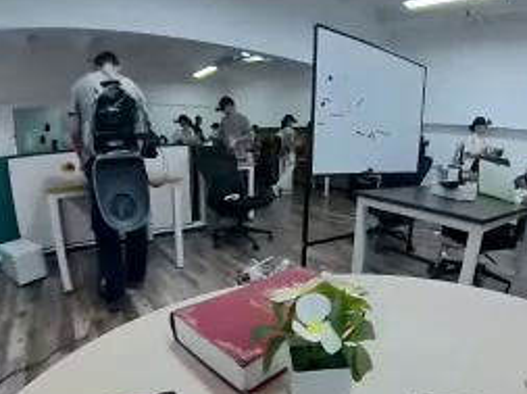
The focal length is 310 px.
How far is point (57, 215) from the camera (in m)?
1.916
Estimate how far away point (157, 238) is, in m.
3.315
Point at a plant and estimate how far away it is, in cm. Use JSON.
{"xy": [321, 322], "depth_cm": 29.2}
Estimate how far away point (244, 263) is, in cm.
277.1
